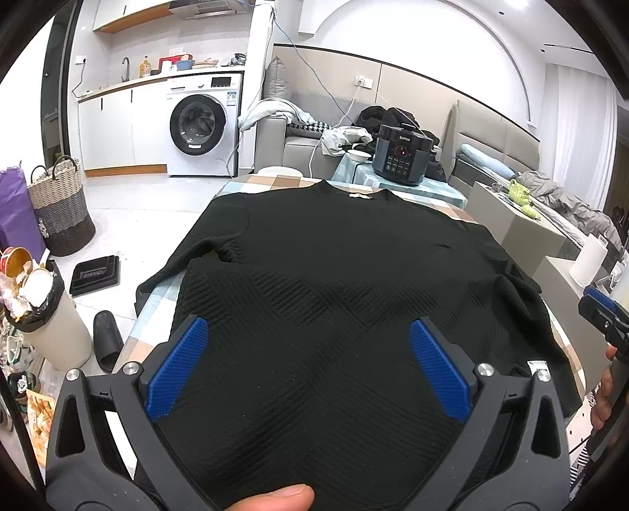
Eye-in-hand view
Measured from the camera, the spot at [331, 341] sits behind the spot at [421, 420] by 92mm.
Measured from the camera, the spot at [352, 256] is 453mm away.
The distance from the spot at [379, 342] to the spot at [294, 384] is 130mm.
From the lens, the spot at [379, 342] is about 293mm away.
